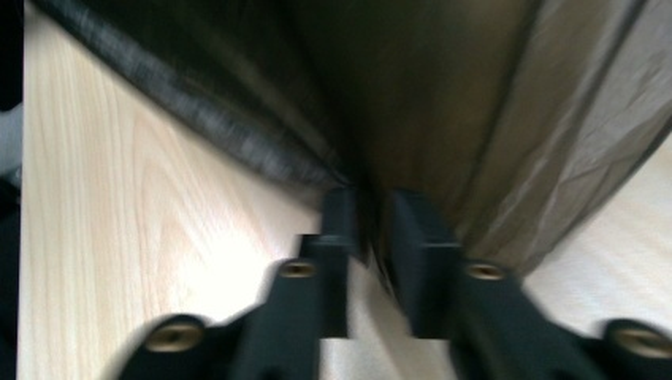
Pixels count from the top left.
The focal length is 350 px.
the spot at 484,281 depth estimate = 0.066 m
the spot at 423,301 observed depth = 0.075 m
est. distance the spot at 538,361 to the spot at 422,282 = 0.028 m
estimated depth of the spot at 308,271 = 0.069 m
